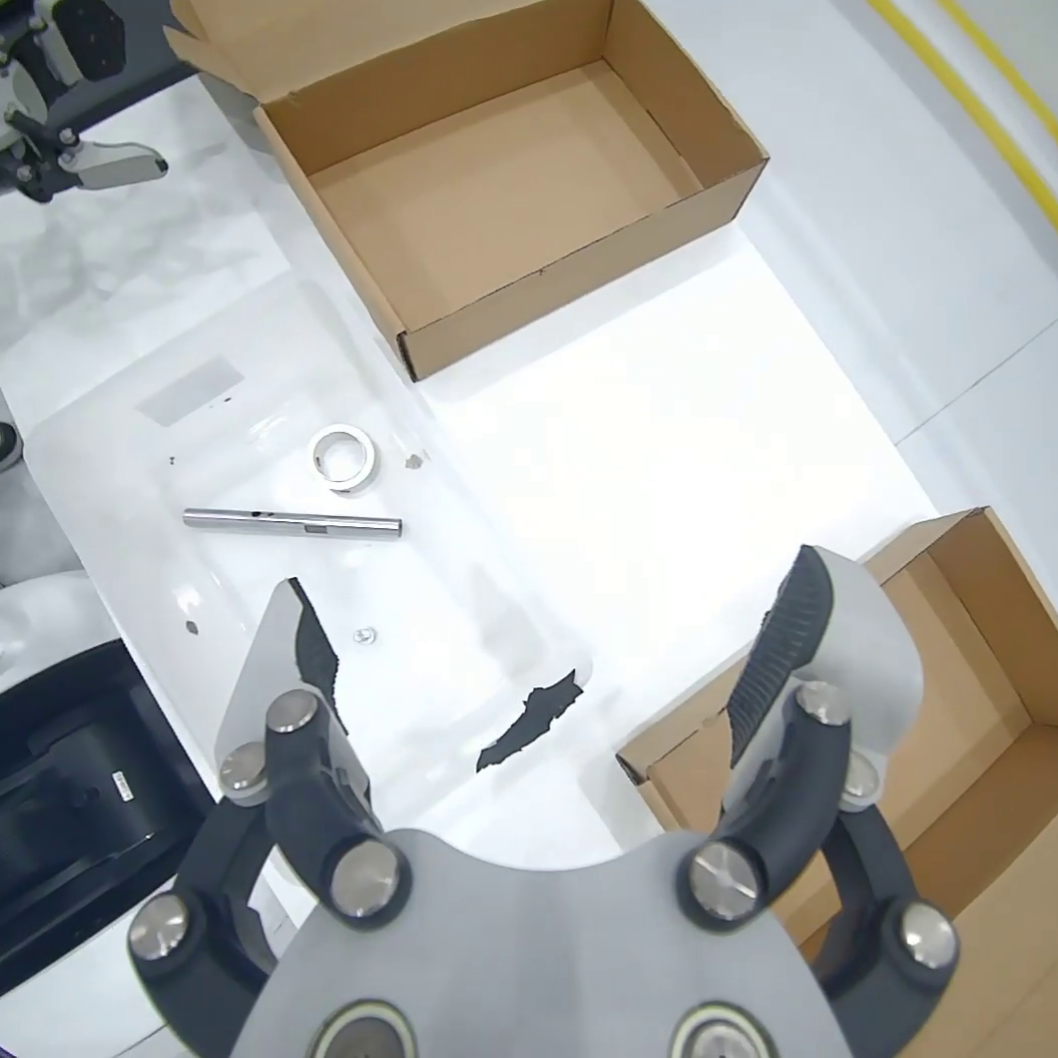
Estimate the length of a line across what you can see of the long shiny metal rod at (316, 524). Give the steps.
True size ≈ 15.5 cm
Endpoints: (182, 517), (401, 530)
Size in pixels = √((401 − 182)² + (530 − 517)²) = 219 px
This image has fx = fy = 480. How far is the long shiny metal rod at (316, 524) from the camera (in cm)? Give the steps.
Distance from the camera = focal length × true size / size in pixels = 480 × 15.5 / 219 = 34.0 cm
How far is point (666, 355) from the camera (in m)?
0.402
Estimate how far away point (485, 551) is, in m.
0.367
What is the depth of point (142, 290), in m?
0.359
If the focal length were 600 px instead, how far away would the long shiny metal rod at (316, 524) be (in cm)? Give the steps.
Distance from the camera = focal length × true size / size in pixels = 600 × 15.5 / 219 = 42.5 cm
